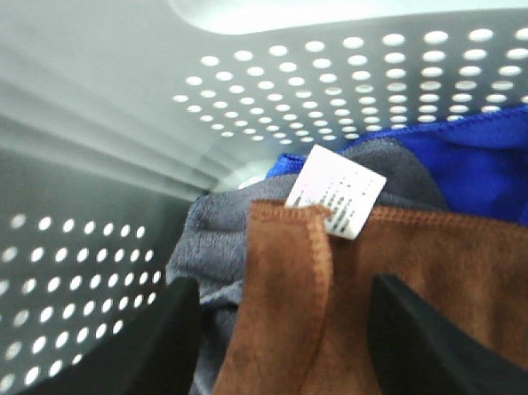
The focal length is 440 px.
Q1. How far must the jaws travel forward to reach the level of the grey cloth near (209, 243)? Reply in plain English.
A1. Along the tool axis, the grey cloth near (209, 243) sits beyond the tool tip by 61 mm.

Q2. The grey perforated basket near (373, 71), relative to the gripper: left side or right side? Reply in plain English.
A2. The lateral correction needed for the grey perforated basket near (373, 71) is to the right.

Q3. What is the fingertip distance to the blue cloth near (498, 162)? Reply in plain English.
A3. Right now, the blue cloth near (498, 162) is 96 mm from the gripper tips.

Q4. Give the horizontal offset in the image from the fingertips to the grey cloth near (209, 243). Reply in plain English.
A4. In the left-right direction, the grey cloth near (209, 243) is displaced from the claw by 29 mm to the left.

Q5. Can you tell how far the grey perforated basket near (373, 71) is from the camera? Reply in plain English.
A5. From where the picture was taken, the grey perforated basket near (373, 71) is about 132 mm away.

